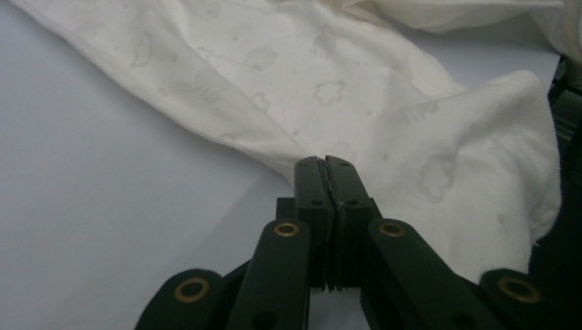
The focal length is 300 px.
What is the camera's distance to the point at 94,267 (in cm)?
9.6

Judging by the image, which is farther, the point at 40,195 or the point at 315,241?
the point at 40,195

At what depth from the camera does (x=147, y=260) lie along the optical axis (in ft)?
0.323

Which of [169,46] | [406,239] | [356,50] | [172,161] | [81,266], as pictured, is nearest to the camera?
[406,239]

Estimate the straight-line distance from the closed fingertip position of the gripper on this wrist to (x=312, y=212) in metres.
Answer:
0.039

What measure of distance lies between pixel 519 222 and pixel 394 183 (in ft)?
0.133

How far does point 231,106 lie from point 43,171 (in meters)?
0.077

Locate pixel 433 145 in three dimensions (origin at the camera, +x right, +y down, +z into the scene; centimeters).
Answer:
(5.3, -0.7, 11.1)

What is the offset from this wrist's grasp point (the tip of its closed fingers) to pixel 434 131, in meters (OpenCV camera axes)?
(0.046, -0.020, 0.003)

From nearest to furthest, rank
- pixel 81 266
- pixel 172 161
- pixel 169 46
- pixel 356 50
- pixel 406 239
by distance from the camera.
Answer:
1. pixel 406 239
2. pixel 81 266
3. pixel 172 161
4. pixel 169 46
5. pixel 356 50

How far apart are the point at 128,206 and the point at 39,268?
3.1cm

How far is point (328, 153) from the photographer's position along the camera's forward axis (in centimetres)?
11.3

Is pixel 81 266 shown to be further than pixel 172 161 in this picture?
No

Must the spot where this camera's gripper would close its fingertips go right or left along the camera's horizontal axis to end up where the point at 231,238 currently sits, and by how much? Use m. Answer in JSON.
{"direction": "left", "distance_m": 0.032}

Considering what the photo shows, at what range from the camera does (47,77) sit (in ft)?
0.453

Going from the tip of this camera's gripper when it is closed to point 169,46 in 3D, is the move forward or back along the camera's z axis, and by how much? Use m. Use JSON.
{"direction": "forward", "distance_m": 0.026}

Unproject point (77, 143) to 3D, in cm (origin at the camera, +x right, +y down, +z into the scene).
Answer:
(-8.7, -0.8, 12.0)

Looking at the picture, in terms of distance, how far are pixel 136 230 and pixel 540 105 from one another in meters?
0.174

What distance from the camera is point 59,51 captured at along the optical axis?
0.141 meters

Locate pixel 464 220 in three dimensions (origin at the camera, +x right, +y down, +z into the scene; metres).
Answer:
(0.056, 0.018, 0.095)

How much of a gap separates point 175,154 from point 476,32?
200 millimetres

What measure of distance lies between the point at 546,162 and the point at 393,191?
0.219 ft

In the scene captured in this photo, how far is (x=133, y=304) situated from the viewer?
0.301 feet

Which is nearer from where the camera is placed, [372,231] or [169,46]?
[372,231]

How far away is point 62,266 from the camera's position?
0.316 feet

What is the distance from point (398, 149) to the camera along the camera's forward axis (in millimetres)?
111

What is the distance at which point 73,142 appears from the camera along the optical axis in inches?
4.76
